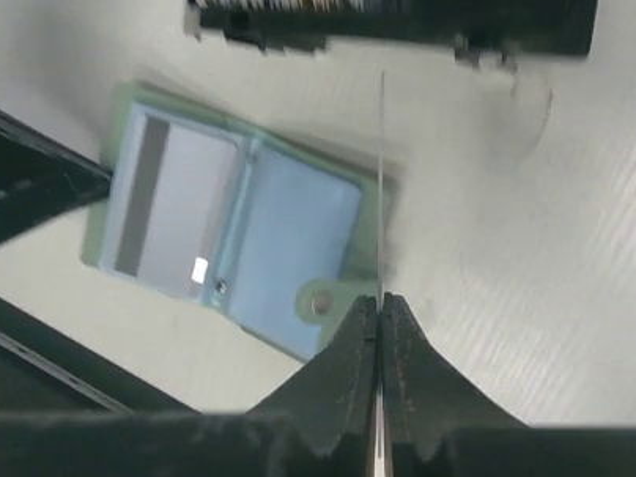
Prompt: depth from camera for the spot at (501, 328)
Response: 29.9 cm

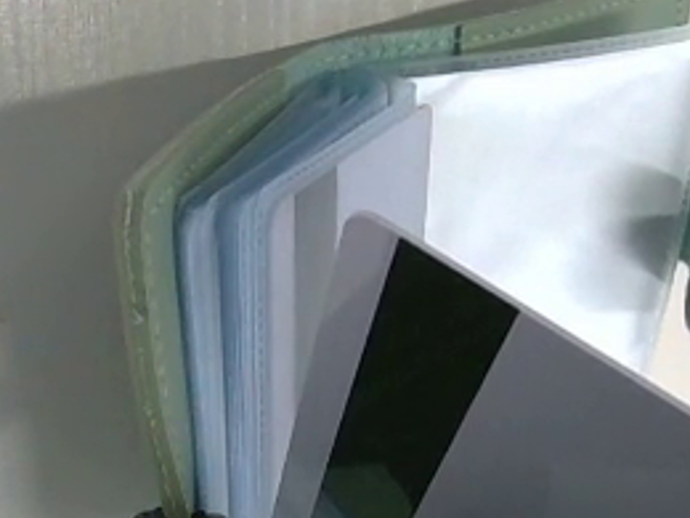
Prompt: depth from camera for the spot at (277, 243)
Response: 14.0 cm

